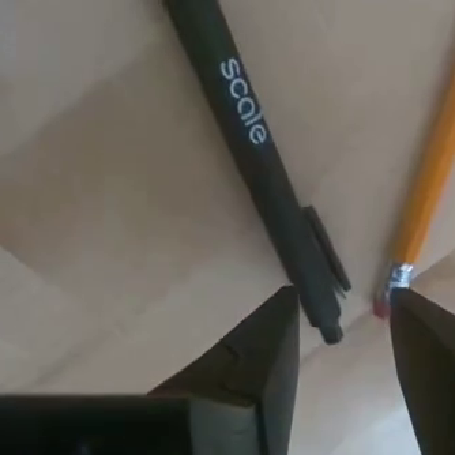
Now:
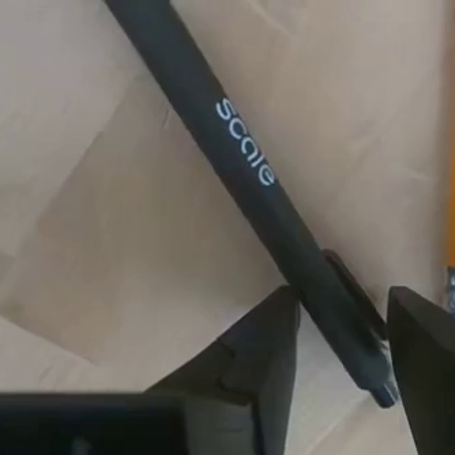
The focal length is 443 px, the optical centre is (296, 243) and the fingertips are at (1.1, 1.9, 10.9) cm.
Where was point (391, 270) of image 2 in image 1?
[347, 251]
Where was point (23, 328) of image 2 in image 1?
out of view
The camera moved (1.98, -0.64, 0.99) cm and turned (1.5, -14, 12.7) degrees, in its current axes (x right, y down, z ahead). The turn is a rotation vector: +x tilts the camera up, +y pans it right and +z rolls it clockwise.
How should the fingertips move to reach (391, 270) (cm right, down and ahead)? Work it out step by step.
In image 1: (347, 251)
Lens distortion: small
Without the rotation = (347, 251) rotated by (-1.5, 14, -12.7) degrees = (463, 239)
Disparity in x = 463 - 391 = 72 px
Pixels from centre = 463 - 296 = 167 px
Depth = (focal length * move right - pixels from centre * move ahead) / disparity = (443 * 1.98 - 167 * 0.99) / 72 = (877.14 - 165.33) / 72 = 711.81 / 72 = 9.9 cm
Right of the camera = (x - centre x) * depth / focal length = (391 - 296) * 9.9 / 443 = 2.1 cm
Down from the camera = (y - centre y) * depth / focal length = (270 - 243) * 9.9 / 443 = 0.6 cm
From the fingertips = (right, down, depth) - fingertips = (2.1, 0.6, 9.9) - (1.1, 1.9, 10.9) = (1.0, -1.3, -1.0) cm
Between the fingers? maybe
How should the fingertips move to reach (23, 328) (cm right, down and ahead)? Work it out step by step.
In image 1: out of view, so can't triangulate
Depth by eye ~ 9.8 cm
Right of the camera = (x - centre x) * depth / focal length = (23 - 296) * 9.8 / 443 = -6.0 cm
Down from the camera = (y - centre y) * depth / focal length = (328 - 243) * 9.8 / 443 = 1.9 cm
From the fingertips = (right, down, depth) - fingertips = (-6.0, 1.9, 9.8) - (1.1, 1.9, 10.9) = (-7.1, 0.0, -1.1) cm
Between the fingers? no
